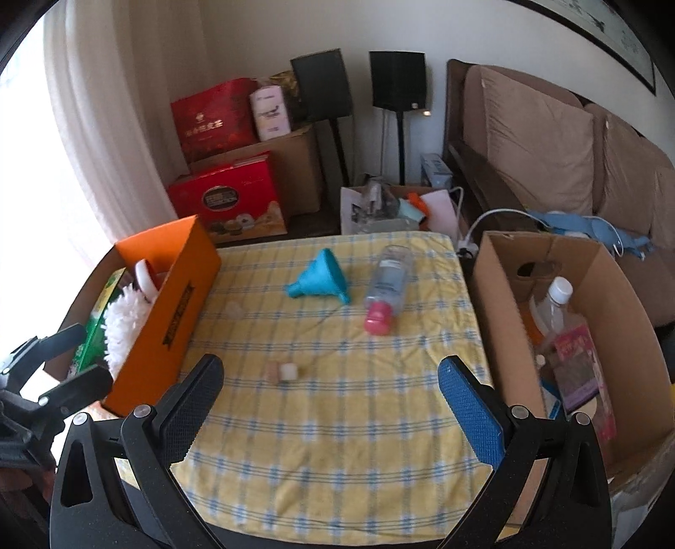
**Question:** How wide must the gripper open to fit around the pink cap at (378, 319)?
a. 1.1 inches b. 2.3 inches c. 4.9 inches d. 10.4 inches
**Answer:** a. 1.1 inches

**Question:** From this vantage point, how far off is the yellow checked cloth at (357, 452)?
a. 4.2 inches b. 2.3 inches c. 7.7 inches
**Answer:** c. 7.7 inches

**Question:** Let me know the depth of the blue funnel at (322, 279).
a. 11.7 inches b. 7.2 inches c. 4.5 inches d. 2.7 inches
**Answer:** a. 11.7 inches

